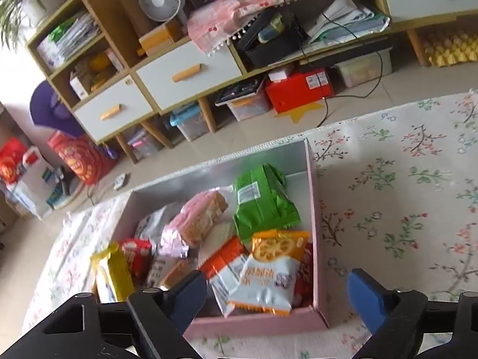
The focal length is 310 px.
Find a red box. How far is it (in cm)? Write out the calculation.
Location: (303, 89)
Edge pixels: (269, 97), (328, 77)
Apparent size = sqrt((328 - 269)**2 + (97 - 77)**2) = 62 px
Physical size ~ 22.2 cm
Distance = focal length * physical size / apparent size = 310 * 22.2 / 62 = 111.0 cm
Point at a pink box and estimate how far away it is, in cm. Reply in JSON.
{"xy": [292, 158], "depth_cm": 34.7}
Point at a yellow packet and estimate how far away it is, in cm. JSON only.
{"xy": [114, 284], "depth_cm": 26.8}
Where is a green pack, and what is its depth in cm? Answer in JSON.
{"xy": [264, 205], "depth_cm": 26.9}
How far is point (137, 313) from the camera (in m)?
0.077
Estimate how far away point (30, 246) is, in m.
1.379
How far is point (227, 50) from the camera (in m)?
0.949
